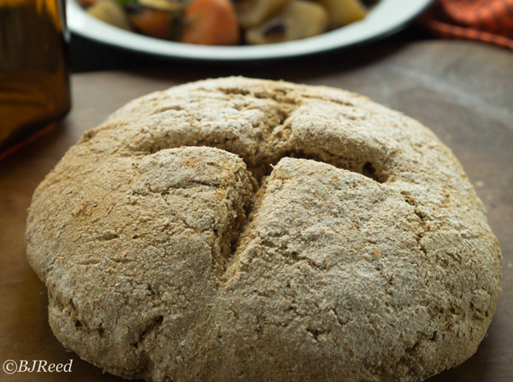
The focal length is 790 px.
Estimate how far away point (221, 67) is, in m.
0.472
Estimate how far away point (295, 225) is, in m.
0.312
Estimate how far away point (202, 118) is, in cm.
34.1
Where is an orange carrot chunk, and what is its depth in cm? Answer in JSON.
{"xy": [153, 23], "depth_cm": 49.4}
